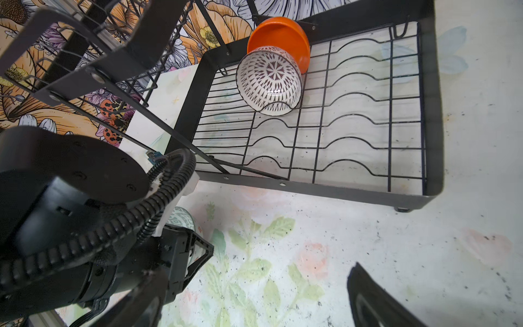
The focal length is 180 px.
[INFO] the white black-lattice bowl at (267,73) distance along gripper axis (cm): 30.9
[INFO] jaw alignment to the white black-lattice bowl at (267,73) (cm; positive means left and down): -2.5, -9.0
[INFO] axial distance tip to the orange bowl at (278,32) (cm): 30.0
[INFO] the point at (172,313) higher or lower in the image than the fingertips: lower
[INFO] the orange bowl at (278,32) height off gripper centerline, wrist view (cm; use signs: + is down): -14.5
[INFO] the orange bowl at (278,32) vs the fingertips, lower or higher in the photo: higher
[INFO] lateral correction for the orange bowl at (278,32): right
